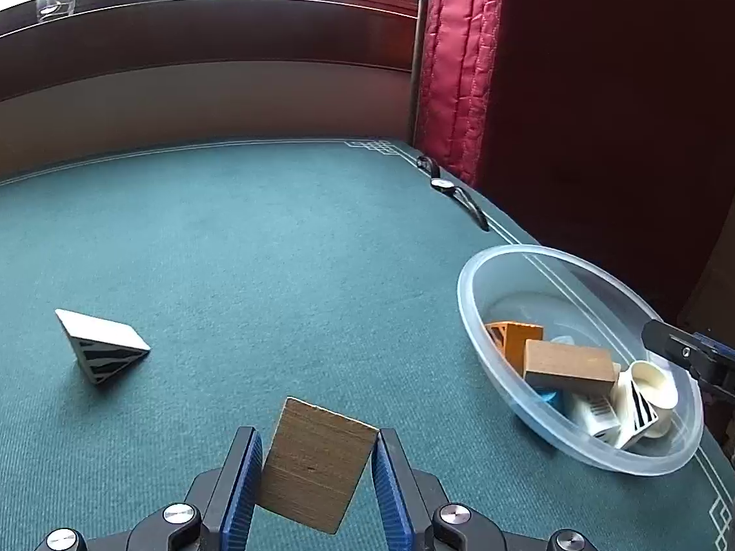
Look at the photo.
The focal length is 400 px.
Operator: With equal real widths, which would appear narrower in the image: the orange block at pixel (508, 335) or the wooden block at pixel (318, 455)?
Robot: The orange block.
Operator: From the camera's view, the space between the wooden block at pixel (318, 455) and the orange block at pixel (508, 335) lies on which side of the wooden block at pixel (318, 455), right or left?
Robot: Right.
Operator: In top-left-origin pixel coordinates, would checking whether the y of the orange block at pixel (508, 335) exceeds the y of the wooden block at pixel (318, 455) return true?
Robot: No.
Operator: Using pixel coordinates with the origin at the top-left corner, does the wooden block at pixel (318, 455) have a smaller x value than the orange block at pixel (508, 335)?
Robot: Yes.
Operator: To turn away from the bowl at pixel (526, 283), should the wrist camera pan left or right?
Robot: Left.
